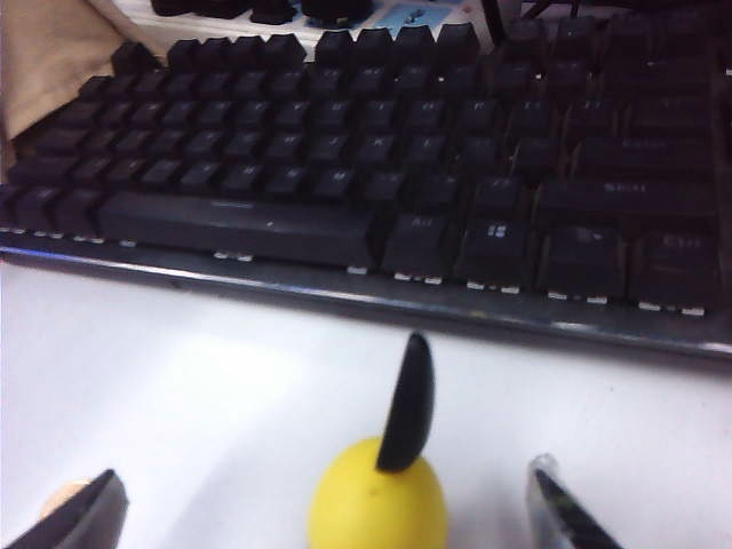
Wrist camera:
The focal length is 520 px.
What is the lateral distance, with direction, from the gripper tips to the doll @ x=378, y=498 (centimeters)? 1.0 centimeters to the right, roughly.
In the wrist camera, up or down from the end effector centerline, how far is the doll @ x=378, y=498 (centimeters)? Target offset 0.6 centimeters down.
